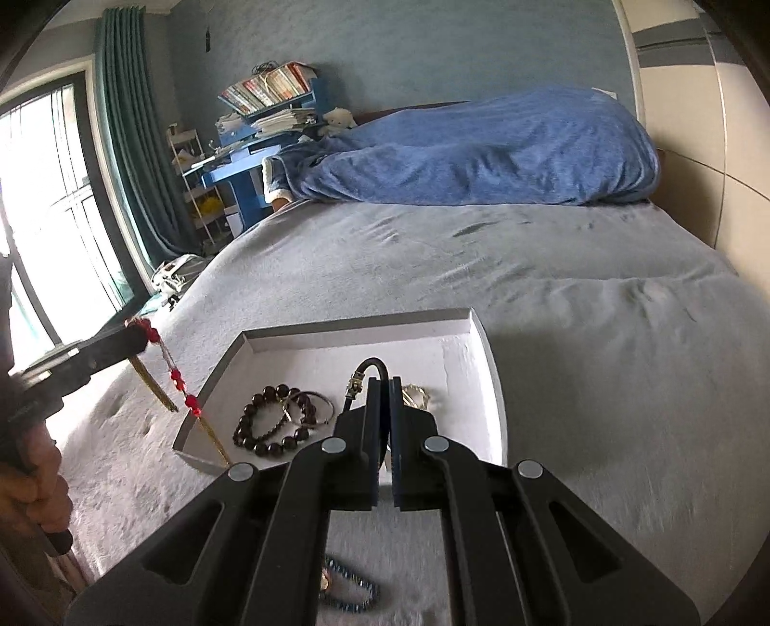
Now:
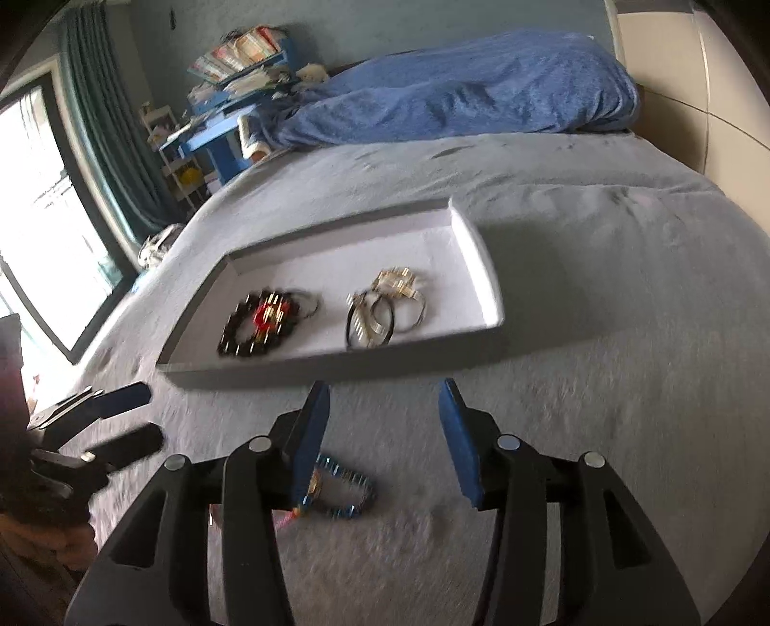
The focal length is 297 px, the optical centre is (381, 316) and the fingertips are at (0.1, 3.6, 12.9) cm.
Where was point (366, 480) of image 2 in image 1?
[372, 585]
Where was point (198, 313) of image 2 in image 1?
[215, 392]
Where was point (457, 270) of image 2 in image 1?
[471, 392]
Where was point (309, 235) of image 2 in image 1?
[328, 328]
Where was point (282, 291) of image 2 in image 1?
[299, 390]
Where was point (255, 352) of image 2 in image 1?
[272, 452]
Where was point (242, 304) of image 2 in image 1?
[258, 395]
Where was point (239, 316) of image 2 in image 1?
[256, 406]
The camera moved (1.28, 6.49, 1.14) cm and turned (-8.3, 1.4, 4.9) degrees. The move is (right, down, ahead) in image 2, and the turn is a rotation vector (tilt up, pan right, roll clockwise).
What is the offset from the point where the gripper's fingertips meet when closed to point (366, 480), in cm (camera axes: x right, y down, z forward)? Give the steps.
Same point in image 1: (372, 585)
Lens distortion: too large to triangulate
Depth by eye ≈ 14.8 cm
Right of the camera ≈ -0.8 cm
Down from the camera ≈ 9.2 cm
From the fingertips = (right, down, depth) - fingertips = (-0.8, 9.2, 14.8) - (0.1, 3.6, 12.9) = (-0.9, 5.6, 1.9) cm
If I closed now, would that point be between the fingertips? no
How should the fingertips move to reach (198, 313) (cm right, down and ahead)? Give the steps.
Same point in image 1: (215, 392)
Lens distortion: too large to triangulate
Depth by eye ≈ 28.5 cm
Right of the camera ≈ -20.3 cm
Down from the camera ≈ -0.3 cm
From the fingertips = (right, down, depth) - fingertips = (-20.3, -0.3, 28.5) - (0.1, 3.6, 12.9) = (-20.4, -3.9, 15.6) cm
If I closed now, would that point be between the fingertips? no
